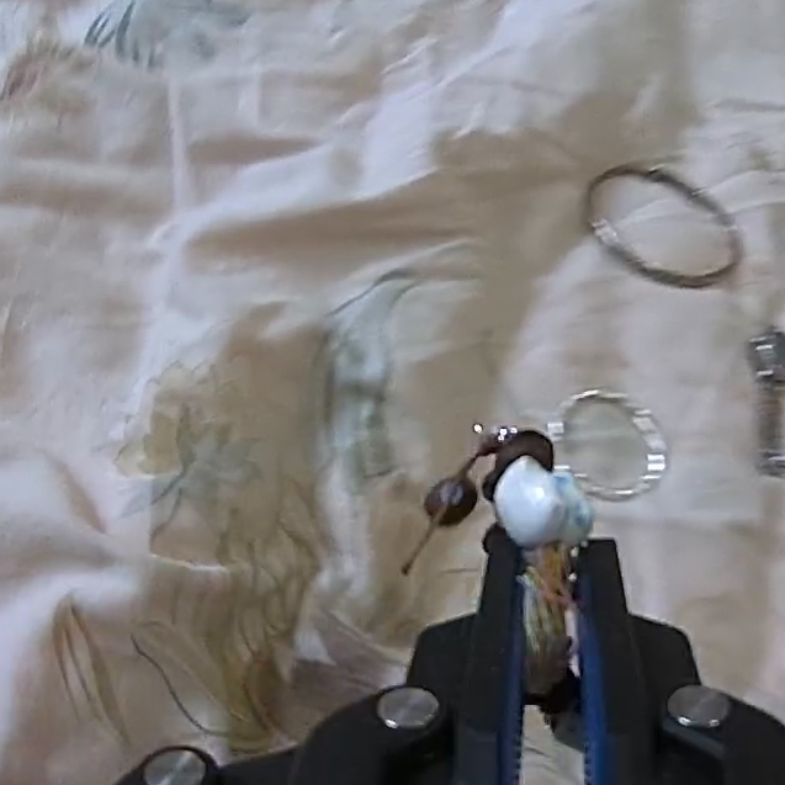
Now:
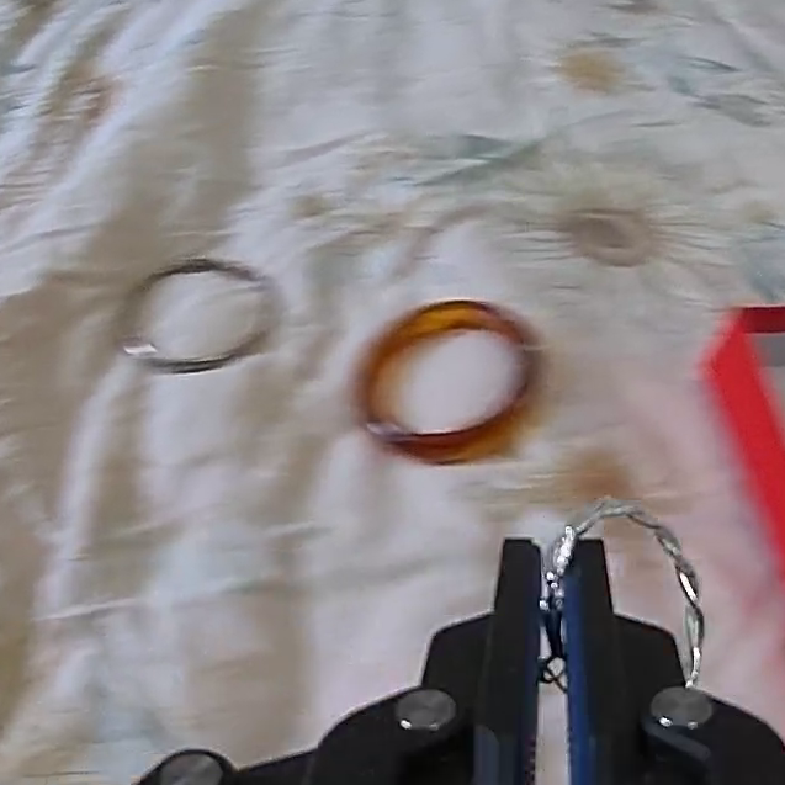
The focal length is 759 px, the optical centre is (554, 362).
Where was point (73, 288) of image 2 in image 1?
[546, 151]
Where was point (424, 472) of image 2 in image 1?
out of view
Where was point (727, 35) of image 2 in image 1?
out of view
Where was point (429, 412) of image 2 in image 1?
out of view
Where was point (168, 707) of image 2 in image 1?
hidden
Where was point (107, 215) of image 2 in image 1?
[582, 89]
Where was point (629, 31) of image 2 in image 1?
out of view
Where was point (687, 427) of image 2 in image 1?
out of view
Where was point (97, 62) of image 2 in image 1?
out of view
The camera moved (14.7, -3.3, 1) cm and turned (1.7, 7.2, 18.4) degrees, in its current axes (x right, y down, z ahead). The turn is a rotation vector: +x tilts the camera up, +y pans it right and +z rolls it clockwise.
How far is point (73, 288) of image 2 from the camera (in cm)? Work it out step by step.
In image 1: (546, 151)
Lens distortion: too large to triangulate
Depth by eye ≈ 28.6 cm
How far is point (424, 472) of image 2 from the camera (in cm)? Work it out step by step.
In image 1: out of view, so can't triangulate
Depth by eye ≈ 28.5 cm
